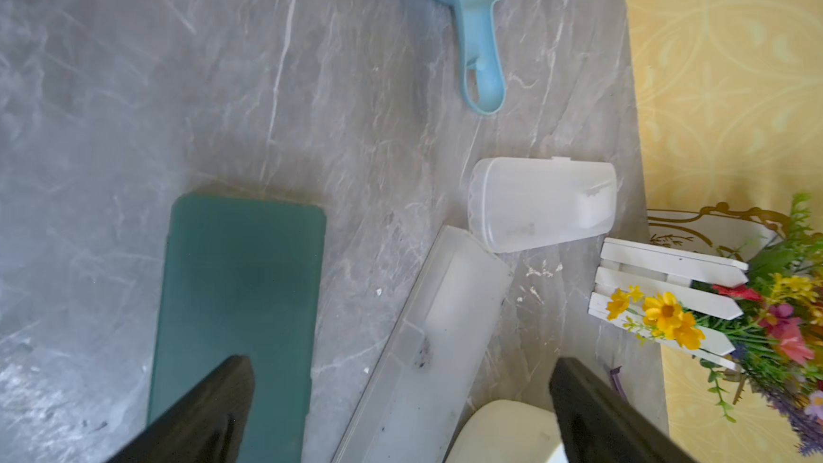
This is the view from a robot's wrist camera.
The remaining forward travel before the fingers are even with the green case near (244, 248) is 61 millimeters.
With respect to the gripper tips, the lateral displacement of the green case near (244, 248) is 72 millimeters to the left.
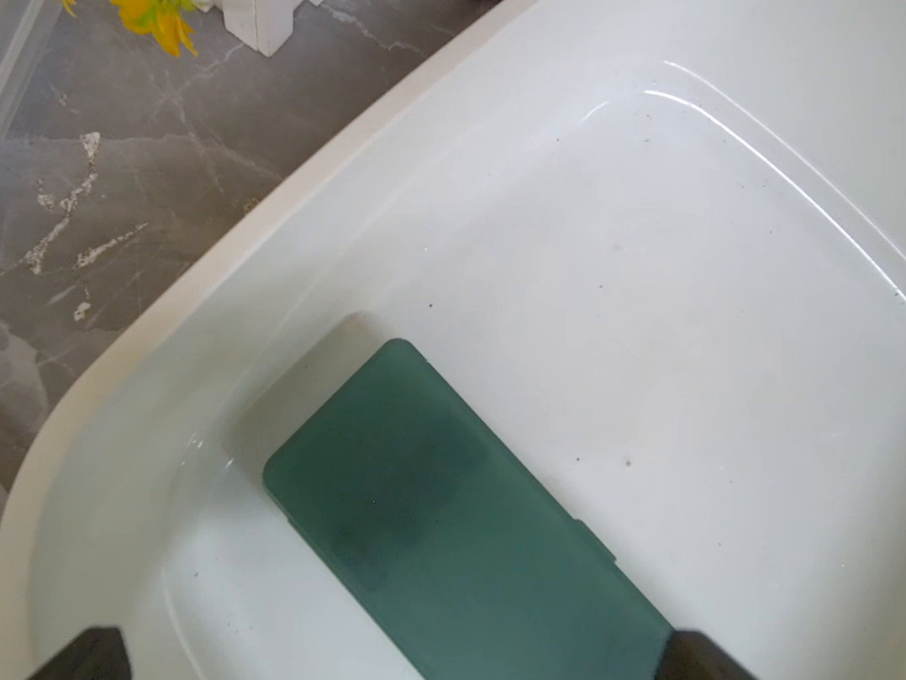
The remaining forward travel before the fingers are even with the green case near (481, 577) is 73 millimeters.
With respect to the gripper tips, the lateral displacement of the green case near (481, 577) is 33 millimeters to the right.
